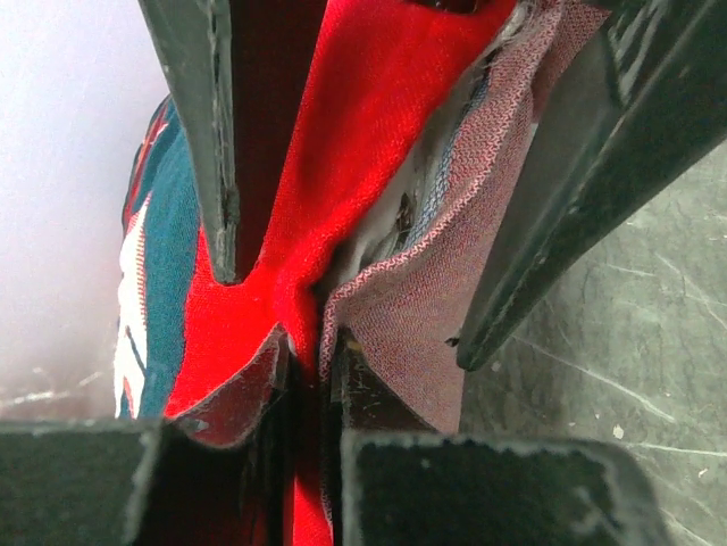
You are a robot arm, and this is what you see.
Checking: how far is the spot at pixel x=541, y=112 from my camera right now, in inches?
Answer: 4.3
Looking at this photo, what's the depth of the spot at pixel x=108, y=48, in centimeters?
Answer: 63.8
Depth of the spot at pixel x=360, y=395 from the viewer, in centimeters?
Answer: 9.0
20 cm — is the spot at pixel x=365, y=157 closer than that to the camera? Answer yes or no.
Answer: Yes
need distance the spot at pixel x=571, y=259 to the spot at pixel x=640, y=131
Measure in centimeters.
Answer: 2.5
